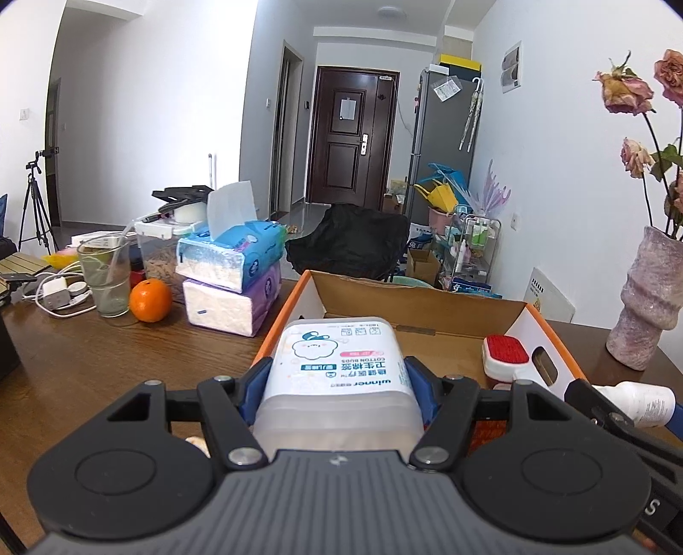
the red-and-white brush near <506, 357> depth value (meters): 0.3
the open cardboard box near <410, 308> camera range (meters): 0.4
the brown table near <86, 367> depth from viewpoint (meters): 0.3
true distance the red-and-white brush near <506, 357> to the brown table near <86, 367> (meters): 0.5
depth margin the spot at pixel <398, 69> over the spot at pixel <505, 217> (meters): 1.9
distance between the spot at pixel <290, 184> and the translucent cotton-bud box near <337, 367> (meters): 4.0
